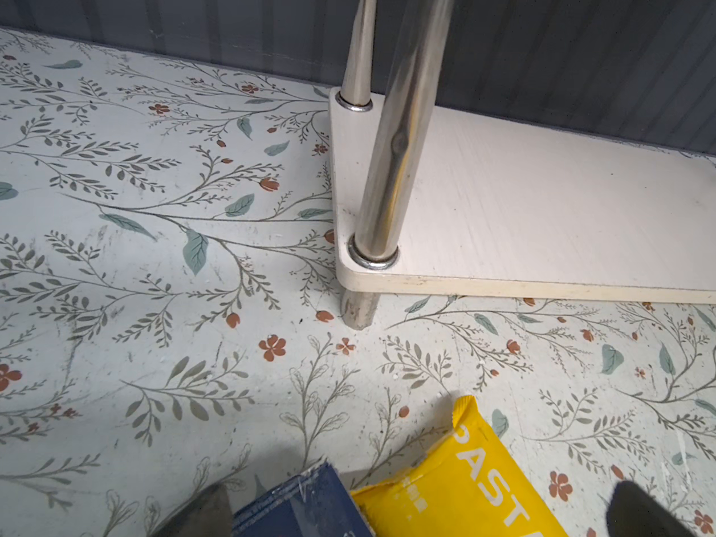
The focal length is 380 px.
Depth-wise, of the spot at [190, 150] and the spot at [492, 381], the nearer is the spot at [492, 381].
The camera is separated from the spot at [248, 442] by 0.22 metres.
The spot at [282, 396] appears at a camera distance of 0.23 metres.
